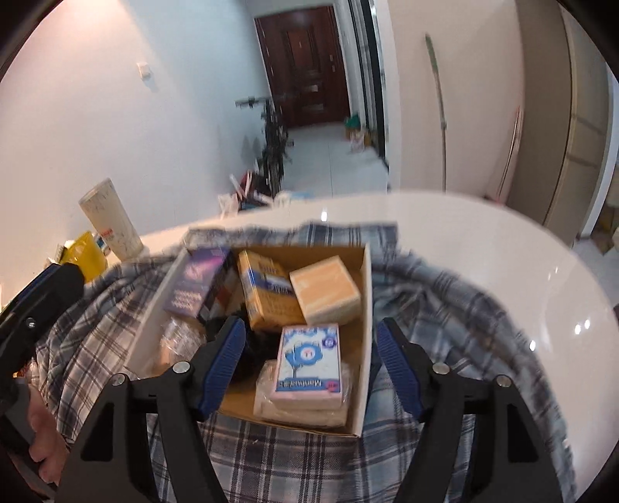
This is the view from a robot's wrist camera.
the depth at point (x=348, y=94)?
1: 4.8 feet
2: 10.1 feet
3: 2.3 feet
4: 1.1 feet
2
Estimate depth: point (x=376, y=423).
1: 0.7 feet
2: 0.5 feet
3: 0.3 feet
2
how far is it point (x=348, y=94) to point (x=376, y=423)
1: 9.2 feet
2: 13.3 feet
2
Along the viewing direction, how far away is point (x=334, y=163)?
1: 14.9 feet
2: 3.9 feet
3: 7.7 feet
3
